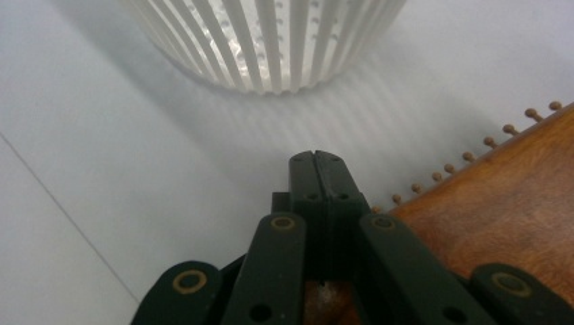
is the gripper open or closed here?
Closed, fingertips together
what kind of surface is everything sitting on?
A plain whitish flat surface
Pixel 222,142 or pixel 230,71, farther from camera?
pixel 222,142
Is pixel 474,79 farther from the camera than the white slatted basket at 271,41, or is it the other way around?
pixel 474,79
How much is the distance from the white slatted basket at 271,41 to pixel 483,100? I need it in centimeters. Digits only.
10.1
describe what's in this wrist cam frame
A black gripper with its fingers together points at a pale surface, with part of a white slatted basket at the top and a brown wood-look object with a row of small knobs along its edge at the right.
